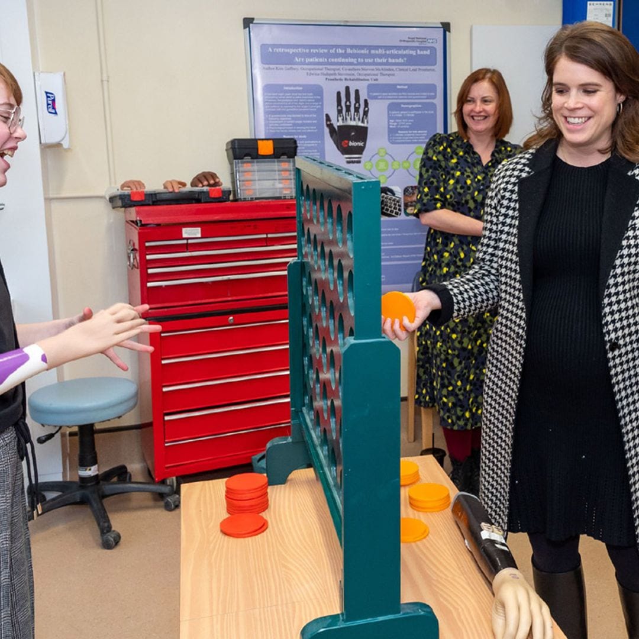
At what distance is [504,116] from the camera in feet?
9.43

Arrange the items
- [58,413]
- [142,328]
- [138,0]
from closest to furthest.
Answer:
[142,328] < [58,413] < [138,0]

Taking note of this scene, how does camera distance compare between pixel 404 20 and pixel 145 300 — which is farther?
pixel 404 20

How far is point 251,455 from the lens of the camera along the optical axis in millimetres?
3277

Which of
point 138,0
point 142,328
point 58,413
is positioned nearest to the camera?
point 142,328

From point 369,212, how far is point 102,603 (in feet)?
6.69

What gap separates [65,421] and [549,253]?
198cm

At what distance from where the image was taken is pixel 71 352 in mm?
1218

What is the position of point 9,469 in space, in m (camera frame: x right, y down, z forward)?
(-0.59, 0.29, 1.41)

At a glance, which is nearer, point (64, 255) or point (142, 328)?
point (142, 328)

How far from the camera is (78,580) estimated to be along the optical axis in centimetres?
258

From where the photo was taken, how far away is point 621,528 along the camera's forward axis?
5.16 feet

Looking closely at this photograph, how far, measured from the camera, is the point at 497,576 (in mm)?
1136

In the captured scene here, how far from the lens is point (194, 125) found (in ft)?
12.0

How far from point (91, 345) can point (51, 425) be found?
6.16 feet

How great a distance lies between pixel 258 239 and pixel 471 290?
64.4 inches

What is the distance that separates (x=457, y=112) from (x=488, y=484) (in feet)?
5.67

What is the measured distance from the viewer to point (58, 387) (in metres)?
3.01

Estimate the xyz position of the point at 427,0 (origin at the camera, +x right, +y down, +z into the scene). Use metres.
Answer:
(0.57, -1.67, 3.86)

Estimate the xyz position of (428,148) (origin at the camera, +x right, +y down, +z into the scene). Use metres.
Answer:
(0.43, -0.68, 2.91)

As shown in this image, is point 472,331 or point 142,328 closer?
point 142,328

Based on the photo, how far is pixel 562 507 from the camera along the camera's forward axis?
1604 mm

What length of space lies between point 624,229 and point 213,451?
218 centimetres
